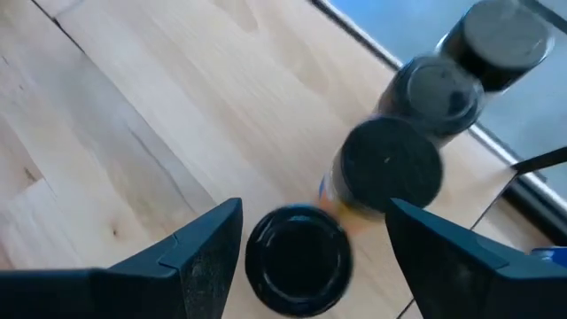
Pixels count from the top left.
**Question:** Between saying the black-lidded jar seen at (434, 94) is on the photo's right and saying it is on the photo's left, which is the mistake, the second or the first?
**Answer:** the second

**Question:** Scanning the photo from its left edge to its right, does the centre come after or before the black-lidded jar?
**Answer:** before

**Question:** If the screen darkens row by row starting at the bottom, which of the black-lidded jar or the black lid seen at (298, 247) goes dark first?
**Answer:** the black lid

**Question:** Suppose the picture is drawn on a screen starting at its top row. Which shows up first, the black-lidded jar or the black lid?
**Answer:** the black-lidded jar

